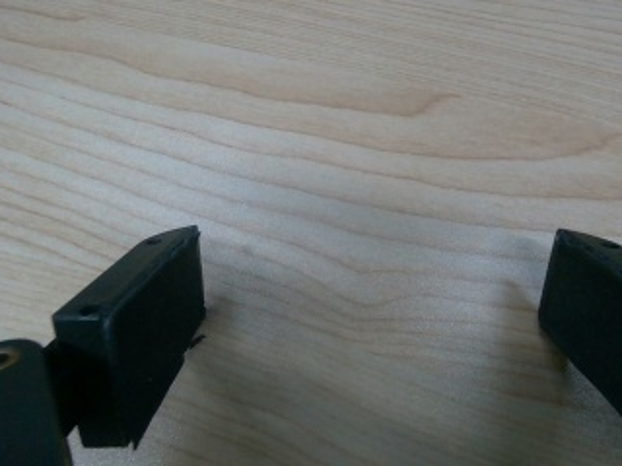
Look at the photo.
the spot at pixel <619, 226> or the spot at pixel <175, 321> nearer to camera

Going with the spot at pixel <175, 321>.

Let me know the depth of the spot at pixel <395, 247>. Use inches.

Its depth is about 4.3 in.

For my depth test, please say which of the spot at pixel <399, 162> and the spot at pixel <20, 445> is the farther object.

The more distant is the spot at pixel <399, 162>.

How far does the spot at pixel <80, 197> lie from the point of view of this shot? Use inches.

It's about 4.8 in away.

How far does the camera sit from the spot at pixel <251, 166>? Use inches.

Approximately 4.9 in.

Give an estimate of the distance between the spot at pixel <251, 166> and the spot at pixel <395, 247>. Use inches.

Approximately 1.9 in.

